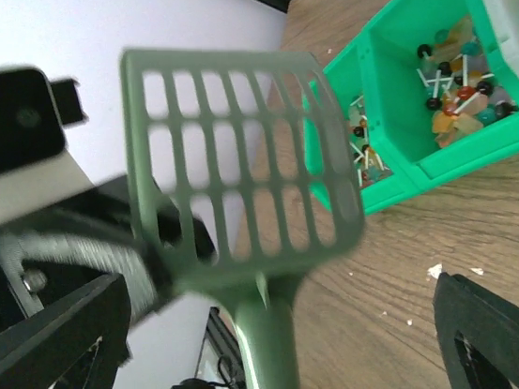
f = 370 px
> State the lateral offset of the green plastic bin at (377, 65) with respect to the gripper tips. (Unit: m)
0.098 m to the right
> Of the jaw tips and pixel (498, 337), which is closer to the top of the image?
the jaw tips
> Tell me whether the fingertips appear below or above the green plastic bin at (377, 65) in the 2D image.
below
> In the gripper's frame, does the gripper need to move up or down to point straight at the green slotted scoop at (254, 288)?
down
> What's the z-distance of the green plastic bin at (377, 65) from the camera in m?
~0.370 m
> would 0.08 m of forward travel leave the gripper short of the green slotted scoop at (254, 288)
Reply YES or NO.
NO
